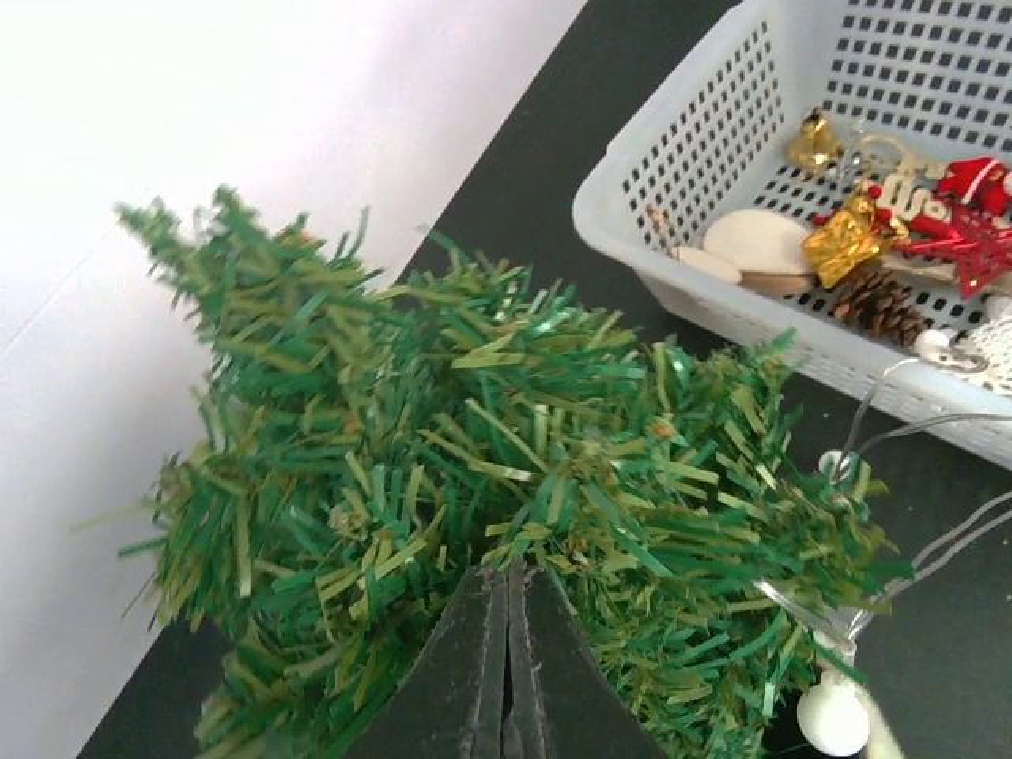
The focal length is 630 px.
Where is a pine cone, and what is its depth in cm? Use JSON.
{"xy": [873, 301], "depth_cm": 35.1}
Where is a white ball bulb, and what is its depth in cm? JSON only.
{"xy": [834, 723], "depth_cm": 25.7}
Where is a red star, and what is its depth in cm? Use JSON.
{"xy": [968, 241], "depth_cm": 36.0}
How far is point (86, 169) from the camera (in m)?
0.304
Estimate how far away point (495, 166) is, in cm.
54.5
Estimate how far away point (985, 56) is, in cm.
36.6
